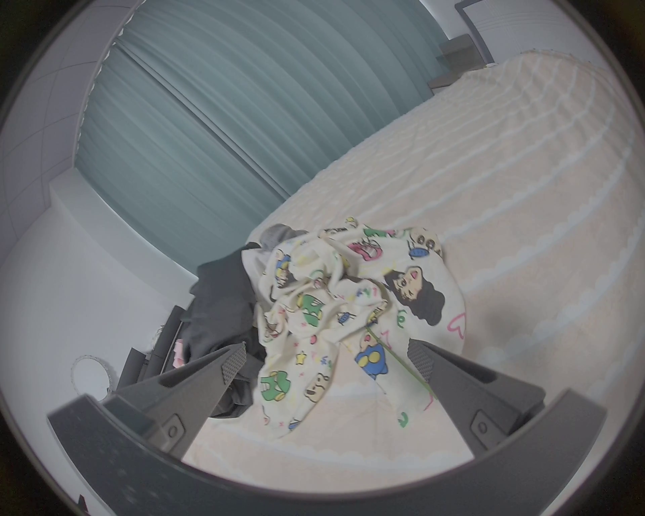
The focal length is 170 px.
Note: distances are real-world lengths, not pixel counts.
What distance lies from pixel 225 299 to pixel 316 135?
1.18 m

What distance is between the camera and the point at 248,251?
1.056 feet

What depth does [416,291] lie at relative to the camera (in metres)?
0.15

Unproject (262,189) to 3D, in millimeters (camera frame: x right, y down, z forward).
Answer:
(-468, -530, 1261)

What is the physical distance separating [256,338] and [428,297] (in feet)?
0.82

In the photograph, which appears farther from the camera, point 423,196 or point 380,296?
point 423,196

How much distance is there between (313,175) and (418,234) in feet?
3.91

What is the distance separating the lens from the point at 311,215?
558mm

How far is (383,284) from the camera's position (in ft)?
0.60

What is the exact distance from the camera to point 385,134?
0.62 meters

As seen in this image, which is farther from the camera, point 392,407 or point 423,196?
point 423,196

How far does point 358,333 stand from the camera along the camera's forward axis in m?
0.20

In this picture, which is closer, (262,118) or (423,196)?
(423,196)

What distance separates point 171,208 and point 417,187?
1942 millimetres

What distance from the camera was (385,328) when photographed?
0.608ft

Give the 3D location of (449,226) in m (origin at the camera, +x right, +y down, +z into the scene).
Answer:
(0.174, -0.043, 0.202)

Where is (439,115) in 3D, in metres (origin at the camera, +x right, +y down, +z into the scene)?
(0.404, -0.491, 0.417)

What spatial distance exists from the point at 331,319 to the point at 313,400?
0.353ft

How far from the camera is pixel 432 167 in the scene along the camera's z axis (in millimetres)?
296

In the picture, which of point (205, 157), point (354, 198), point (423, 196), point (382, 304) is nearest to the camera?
point (382, 304)

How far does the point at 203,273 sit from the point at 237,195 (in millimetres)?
1236

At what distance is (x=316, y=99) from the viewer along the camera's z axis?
857 millimetres

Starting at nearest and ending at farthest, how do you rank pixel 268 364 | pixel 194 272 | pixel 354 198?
pixel 268 364, pixel 354 198, pixel 194 272
